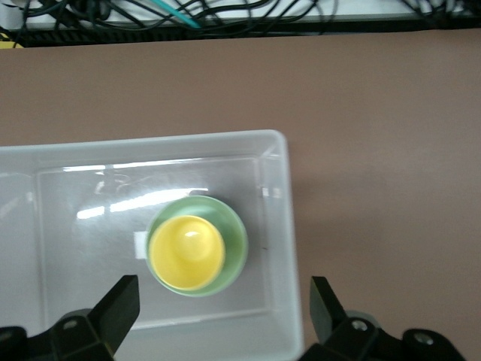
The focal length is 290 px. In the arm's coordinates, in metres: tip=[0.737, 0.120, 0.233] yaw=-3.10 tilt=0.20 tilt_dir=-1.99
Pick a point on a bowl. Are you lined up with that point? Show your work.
Bowl: pixel (234, 241)
Where the gripper would land: (221, 255)
Error right in the image ≈ 0.016 m
Error up in the image ≈ 0.010 m
Image right, in the arm's axes = (cos(yaw), sin(yaw)) = (cos(-3.10), sin(-3.10)) = (-0.999, -0.042)
Image up, in the arm's axes = (-sin(yaw), cos(yaw)) = (0.042, -0.999)
Move = error right × image right + error up × image up = 0.016 × (-0.999, -0.042) + 0.010 × (0.042, -0.999) = (-0.016, -0.011) m
New position = tip + move = (0.737, 0.120) + (-0.016, -0.011) = (0.721, 0.109) m
Length of the move = √((-0.016)² + (-0.011)²) = 0.019 m
Lined up (within 0.02 m)? 0.019 < 0.02, so yes
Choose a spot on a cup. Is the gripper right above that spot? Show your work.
Cup: pixel (187, 252)
Where the gripper would land: (221, 255)
Error right in the image ≈ -0.039 m
Error up in the image ≈ -0.002 m
Image right, in the arm's axes = (cos(yaw), sin(yaw)) = (cos(-3.10), sin(-3.10)) = (-0.999, -0.042)
Image up, in the arm's axes = (-sin(yaw), cos(yaw)) = (0.042, -0.999)
Move = error right × image right + error up × image up = -0.039 × (-0.999, -0.042) + (-0.002) × (0.042, -0.999) = (0.039, 0.004) m
New position = tip + move = (0.737, 0.120) + (0.039, 0.004) = (0.776, 0.124) m
Length of the move = √(0.039² + 0.004²) = 0.039 m
Lined up (within 0.02 m)? 0.039 ≥ 0.02, so no
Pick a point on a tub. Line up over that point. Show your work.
Tub: pixel (285, 195)
Where the gripper would land: (221, 255)
Error right in the image ≈ 0.067 m
Error up in the image ≈ 0.060 m
Image right, in the arm's axes = (cos(yaw), sin(yaw)) = (cos(-3.10), sin(-3.10)) = (-0.999, -0.042)
Image up, in the arm's axes = (-sin(yaw), cos(yaw)) = (0.042, -0.999)
Move = error right × image right + error up × image up = 0.067 × (-0.999, -0.042) + 0.060 × (0.042, -0.999) = (-0.064, -0.063) m
New position = tip + move = (0.737, 0.120) + (-0.064, -0.063) = (0.673, 0.057) m
Length of the move = √((-0.064)² + (-0.063)²) = 0.090 m
Lined up already (within 0.02 m)? 0.090 ≥ 0.02, so no
